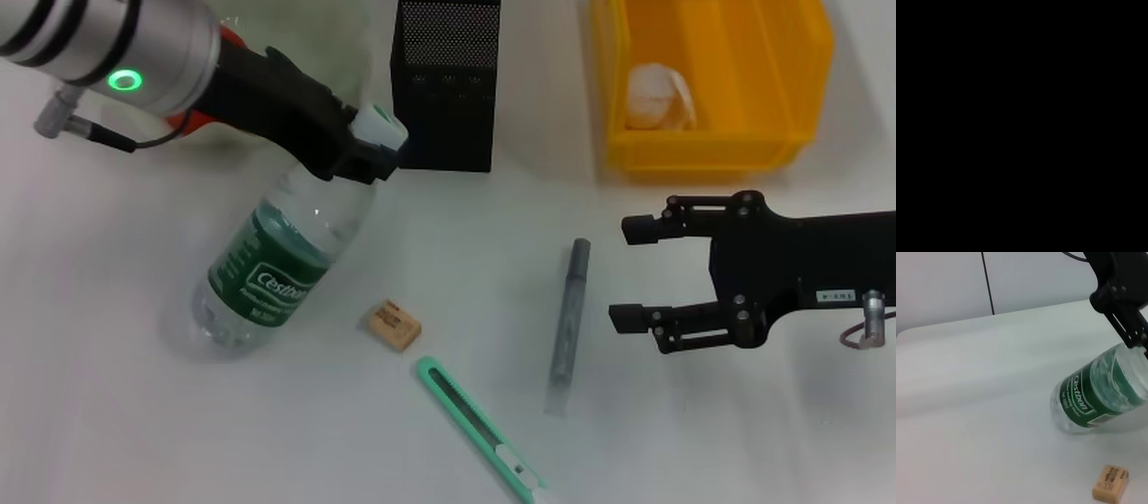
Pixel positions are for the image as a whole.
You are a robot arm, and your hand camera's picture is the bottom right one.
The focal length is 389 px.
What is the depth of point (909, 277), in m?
0.79
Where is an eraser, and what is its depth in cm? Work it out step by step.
Pixel: (1111, 482)
Opposite edges: (1098, 478), (1124, 490)
Span in pixels = √((1124 − 1098)² + (490 − 478)²) = 29 px
Real span ≈ 2.4 cm
Distance from the camera = focal length × real span / span in pixels = 389 × 2.4 / 29 = 32.2 cm
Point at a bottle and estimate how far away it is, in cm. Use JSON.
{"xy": [1108, 391], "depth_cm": 34.7}
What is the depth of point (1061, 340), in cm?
67.5
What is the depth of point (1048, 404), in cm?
48.3
